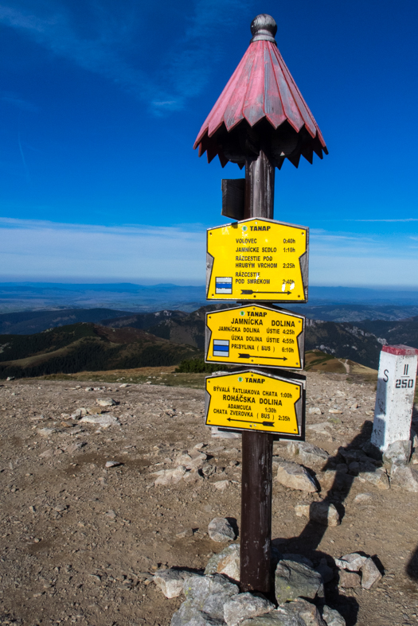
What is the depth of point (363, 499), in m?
6.027
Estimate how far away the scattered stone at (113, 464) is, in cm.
720.3
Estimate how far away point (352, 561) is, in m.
4.520
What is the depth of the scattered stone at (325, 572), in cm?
437.5
